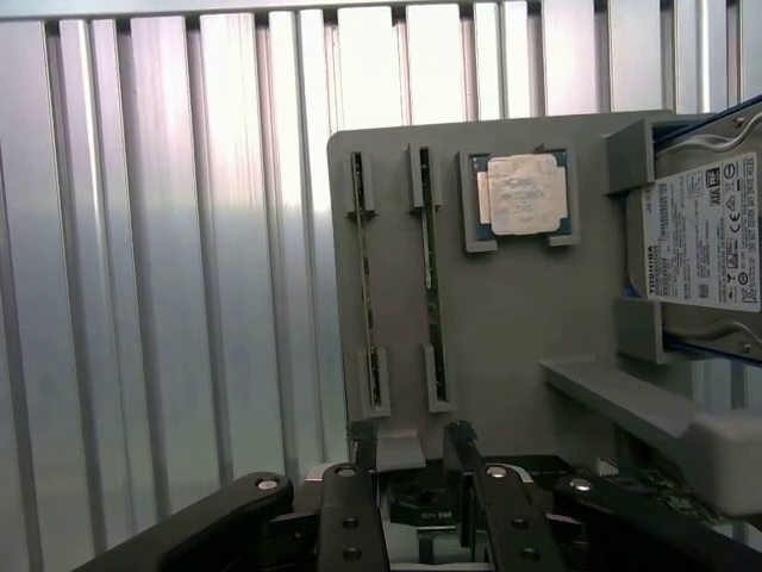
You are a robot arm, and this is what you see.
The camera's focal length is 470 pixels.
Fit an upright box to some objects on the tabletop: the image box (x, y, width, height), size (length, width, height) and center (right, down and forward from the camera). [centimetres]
gray plastic holder: [613, 297, 73, 68]; [3.4, 1.7, 4.4]; [14.1, 2.4, 26.2] cm

